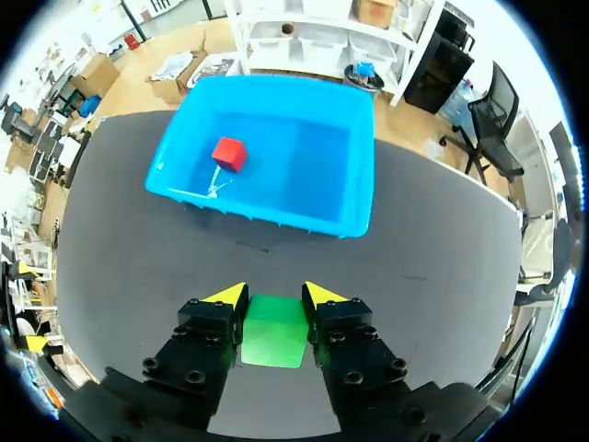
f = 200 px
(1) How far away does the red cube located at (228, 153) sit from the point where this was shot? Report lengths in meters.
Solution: ~0.214 m
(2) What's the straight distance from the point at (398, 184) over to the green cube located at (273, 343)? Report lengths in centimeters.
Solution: ~23.8 cm
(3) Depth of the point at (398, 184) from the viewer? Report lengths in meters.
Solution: ~0.226 m
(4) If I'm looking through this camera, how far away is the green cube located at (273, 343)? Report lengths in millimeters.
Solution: ~82 mm
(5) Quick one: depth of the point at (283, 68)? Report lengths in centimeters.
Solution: ~106.3 cm
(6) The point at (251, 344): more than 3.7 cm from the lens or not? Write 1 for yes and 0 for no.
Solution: 1
